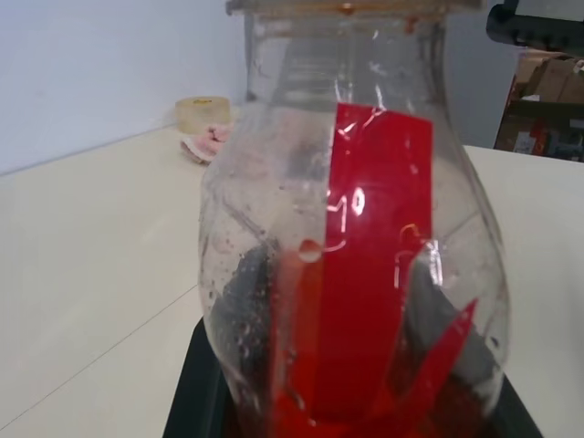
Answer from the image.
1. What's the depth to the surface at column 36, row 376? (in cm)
approximately 22.5 centimetres
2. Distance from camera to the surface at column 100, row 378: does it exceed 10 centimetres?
yes
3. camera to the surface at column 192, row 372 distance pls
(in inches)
approximately 2.5 inches
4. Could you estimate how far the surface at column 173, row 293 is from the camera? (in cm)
approximately 29.0 centimetres
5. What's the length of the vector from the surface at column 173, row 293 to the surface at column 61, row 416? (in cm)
approximately 10.8 centimetres
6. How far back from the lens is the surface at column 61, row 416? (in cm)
approximately 20.3 centimetres
